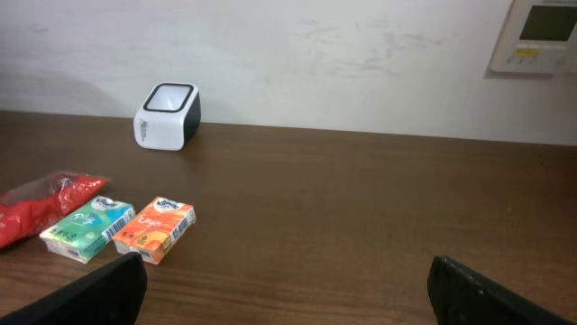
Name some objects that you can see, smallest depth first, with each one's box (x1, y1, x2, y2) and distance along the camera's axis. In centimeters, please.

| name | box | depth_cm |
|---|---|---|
| green tissue pack | [40, 196, 135, 264] | 29.8 |
| orange tissue pack | [113, 197, 196, 265] | 30.7 |
| red plastic bag | [0, 172, 107, 248] | 33.1 |
| white wall control panel | [490, 0, 577, 73] | 51.7 |

